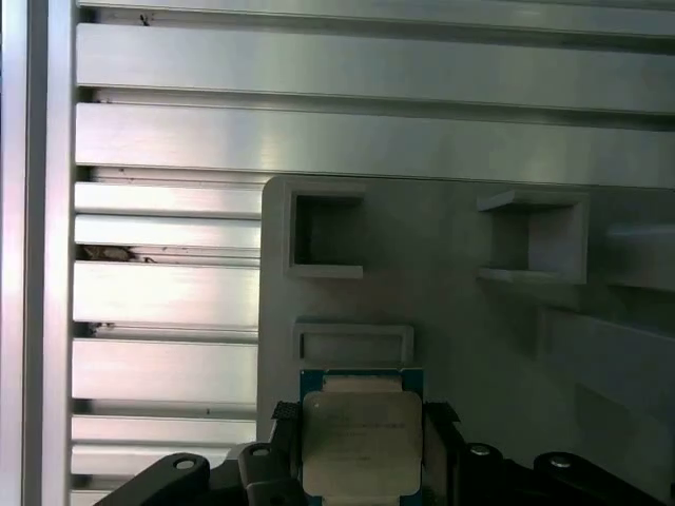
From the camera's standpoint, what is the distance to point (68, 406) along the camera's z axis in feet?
0.69

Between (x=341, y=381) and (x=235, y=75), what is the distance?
158 mm

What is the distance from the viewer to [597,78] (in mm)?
215

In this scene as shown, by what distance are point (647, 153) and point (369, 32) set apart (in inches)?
6.24

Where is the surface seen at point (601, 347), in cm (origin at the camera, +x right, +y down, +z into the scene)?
(10.6, 3.6, 16.5)

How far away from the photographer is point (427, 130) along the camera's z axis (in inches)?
8.39

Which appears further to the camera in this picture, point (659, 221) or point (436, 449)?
point (659, 221)

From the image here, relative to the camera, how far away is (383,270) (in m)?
0.21

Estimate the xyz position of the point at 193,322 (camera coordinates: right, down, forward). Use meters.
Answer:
(-0.074, 0.033, 0.213)

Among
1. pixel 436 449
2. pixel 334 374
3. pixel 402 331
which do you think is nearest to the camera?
pixel 436 449

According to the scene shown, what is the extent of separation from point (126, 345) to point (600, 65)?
28.5 cm

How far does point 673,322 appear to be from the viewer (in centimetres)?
21.6

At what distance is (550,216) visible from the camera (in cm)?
19.0

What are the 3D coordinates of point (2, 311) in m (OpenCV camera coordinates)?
(-0.169, 0.027, 0.208)

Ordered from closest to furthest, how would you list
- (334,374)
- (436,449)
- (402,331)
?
1. (436,449)
2. (334,374)
3. (402,331)

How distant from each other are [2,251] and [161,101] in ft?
0.36

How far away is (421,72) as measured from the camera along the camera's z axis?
0.697 feet

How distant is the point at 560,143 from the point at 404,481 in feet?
0.59

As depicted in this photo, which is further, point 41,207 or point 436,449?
point 41,207

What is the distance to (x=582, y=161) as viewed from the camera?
21.6 cm

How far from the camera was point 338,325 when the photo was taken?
0.20 meters

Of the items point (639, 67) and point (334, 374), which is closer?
point (334, 374)

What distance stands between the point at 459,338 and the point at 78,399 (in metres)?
0.20
